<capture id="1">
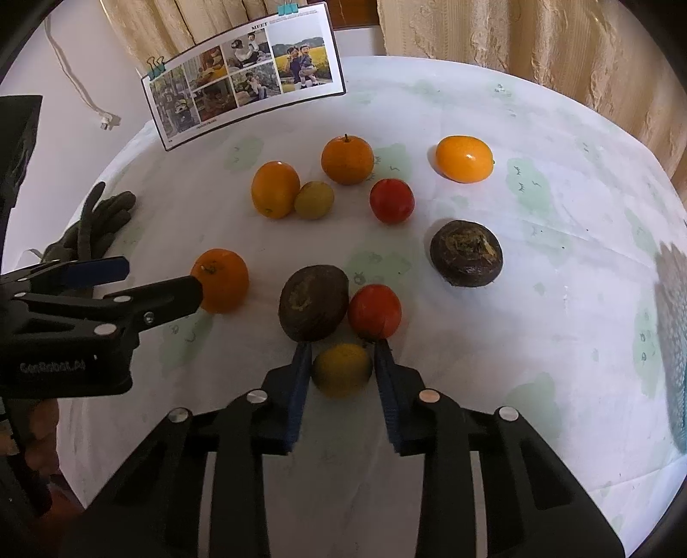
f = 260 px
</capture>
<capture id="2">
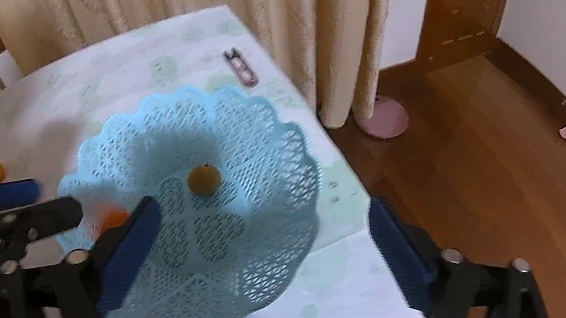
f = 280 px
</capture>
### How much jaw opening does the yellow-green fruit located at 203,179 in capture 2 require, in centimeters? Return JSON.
{"value_cm": 2.7}

